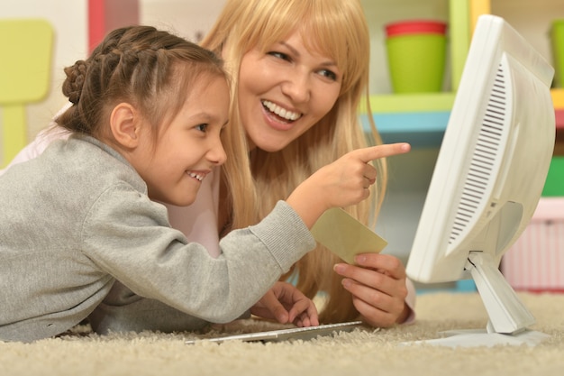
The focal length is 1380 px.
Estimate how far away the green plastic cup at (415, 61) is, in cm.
244.7
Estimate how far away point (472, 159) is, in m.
1.433
